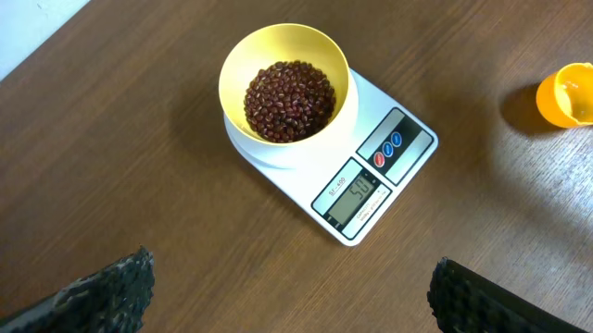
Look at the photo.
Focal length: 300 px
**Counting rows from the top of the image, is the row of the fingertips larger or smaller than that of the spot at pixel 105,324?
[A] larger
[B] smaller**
[B]

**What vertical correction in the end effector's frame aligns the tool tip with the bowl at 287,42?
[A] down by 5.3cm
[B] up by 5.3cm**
[B]

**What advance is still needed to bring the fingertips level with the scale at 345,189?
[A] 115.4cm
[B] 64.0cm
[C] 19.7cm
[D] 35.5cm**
[C]

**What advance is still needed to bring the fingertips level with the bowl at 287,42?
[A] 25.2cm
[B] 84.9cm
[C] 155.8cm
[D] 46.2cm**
[A]

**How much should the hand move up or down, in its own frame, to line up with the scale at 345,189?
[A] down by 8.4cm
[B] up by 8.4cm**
[A]

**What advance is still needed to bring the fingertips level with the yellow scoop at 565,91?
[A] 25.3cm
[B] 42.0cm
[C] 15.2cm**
[A]

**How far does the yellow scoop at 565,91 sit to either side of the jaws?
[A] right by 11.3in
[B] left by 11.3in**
[A]

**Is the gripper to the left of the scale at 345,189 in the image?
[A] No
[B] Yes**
[B]

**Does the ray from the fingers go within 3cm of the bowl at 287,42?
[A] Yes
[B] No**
[B]

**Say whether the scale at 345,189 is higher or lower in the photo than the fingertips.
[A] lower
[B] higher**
[B]

